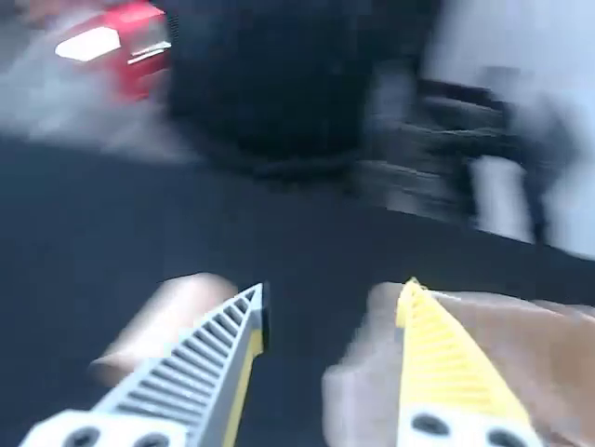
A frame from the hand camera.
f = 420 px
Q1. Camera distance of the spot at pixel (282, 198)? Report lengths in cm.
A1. 45.6 cm

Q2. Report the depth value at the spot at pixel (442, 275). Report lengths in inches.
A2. 16.9 in

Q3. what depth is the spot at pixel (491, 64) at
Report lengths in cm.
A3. 160.3 cm

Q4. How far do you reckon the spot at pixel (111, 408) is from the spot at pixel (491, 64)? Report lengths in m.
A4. 1.827 m

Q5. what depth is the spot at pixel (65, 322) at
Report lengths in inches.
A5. 14.0 in

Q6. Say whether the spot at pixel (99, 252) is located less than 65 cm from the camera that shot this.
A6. yes

